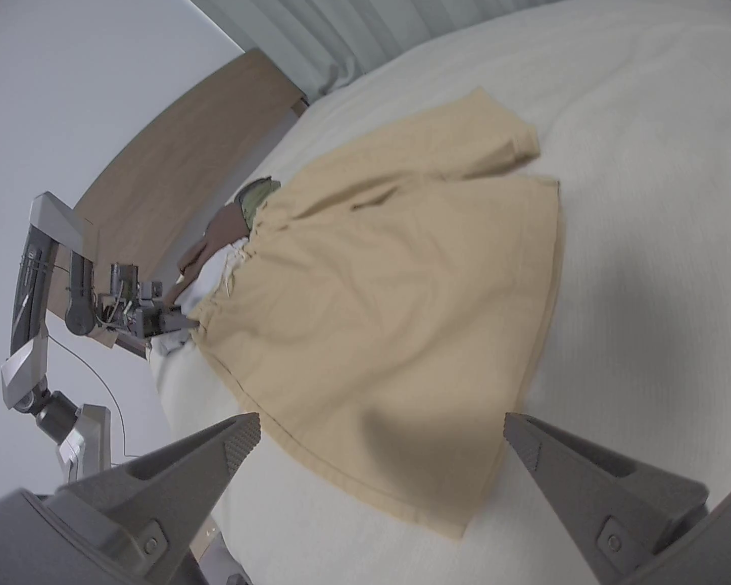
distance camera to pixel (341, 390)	187 mm
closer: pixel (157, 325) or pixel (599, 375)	pixel (599, 375)
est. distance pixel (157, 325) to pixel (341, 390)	387 mm
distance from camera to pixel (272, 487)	178 mm
